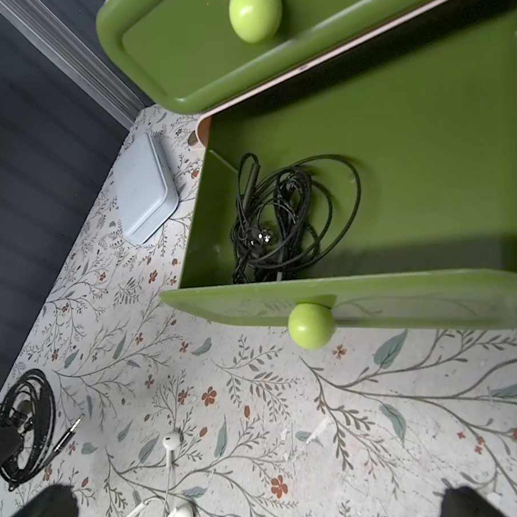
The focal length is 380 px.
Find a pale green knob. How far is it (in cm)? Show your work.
Location: (253, 1)
Edge pixels: (229, 9), (281, 9)
Size in the image = 281 - 229 = 52 px
Real size ≈ 2.3 cm
Distance from the camera = focal length * real size / size in the image = 380 * 2.3 / 52 = 16.8 cm
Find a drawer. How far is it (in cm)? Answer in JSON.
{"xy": [170, 39], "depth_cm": 20.8}
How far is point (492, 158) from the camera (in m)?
0.197
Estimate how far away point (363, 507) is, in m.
0.242
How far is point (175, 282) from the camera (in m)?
0.464
